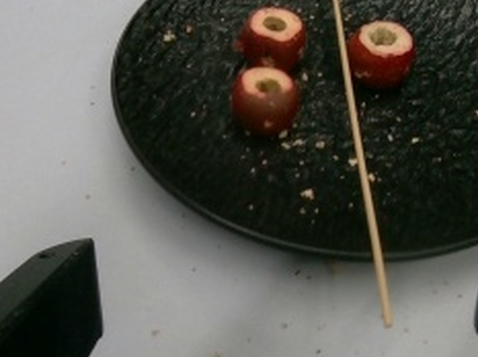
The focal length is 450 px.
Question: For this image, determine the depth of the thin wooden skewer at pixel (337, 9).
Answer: It's roughly 0.235 metres from the lens.

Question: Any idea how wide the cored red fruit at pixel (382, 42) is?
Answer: I'd put it at 0.029 metres.

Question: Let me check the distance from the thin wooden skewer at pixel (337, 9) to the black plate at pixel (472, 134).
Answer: Somewhere around 0.100 metres.

